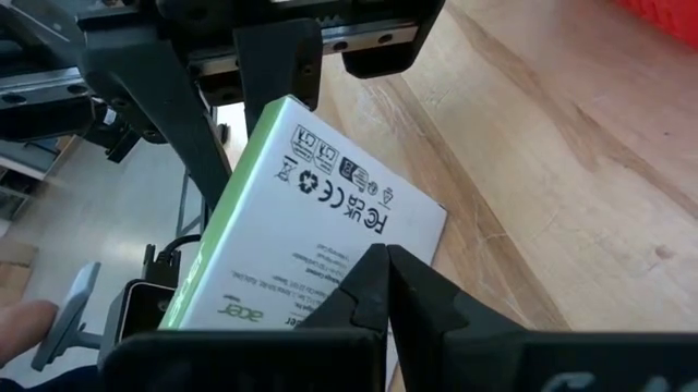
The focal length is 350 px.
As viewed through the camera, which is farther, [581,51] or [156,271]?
[156,271]

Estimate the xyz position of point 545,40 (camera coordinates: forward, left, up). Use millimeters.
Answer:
(156, -87, 70)

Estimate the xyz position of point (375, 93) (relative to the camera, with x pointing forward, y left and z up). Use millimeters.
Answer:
(220, -15, 65)

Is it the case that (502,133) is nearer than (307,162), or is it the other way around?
(307,162)

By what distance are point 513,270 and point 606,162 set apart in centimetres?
4.8

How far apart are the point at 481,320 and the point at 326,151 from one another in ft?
0.189

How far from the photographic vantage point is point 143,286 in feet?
0.695

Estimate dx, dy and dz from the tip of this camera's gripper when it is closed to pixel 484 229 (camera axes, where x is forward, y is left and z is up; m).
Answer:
(0.027, -0.041, 0.007)

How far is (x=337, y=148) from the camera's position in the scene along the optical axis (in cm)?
9.9

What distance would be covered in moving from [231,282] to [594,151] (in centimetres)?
12.6

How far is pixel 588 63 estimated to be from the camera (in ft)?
0.454

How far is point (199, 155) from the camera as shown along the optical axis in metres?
0.117

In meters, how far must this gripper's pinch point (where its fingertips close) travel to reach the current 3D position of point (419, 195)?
0.031

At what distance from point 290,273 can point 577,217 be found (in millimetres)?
96

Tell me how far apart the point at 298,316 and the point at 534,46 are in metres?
0.152

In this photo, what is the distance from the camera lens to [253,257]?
92 millimetres

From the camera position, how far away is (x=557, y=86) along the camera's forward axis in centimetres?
14.3

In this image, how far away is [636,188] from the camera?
0.110m

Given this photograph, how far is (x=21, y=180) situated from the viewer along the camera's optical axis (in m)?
4.657

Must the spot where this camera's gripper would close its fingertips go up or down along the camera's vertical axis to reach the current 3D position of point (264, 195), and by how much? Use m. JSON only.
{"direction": "up", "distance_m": 0.019}

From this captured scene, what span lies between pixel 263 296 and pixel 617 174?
0.118 metres

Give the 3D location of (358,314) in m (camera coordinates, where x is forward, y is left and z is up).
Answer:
(0.064, -0.001, -0.021)

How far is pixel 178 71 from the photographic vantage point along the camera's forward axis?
0.371 feet

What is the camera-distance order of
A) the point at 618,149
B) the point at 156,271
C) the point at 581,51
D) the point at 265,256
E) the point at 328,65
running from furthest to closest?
1. the point at 328,65
2. the point at 156,271
3. the point at 581,51
4. the point at 618,149
5. the point at 265,256

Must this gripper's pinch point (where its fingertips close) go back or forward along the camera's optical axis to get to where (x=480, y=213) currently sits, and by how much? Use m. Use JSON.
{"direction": "forward", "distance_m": 0.032}

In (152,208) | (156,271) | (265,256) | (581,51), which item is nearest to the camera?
(265,256)

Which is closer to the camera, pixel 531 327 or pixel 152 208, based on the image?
pixel 531 327
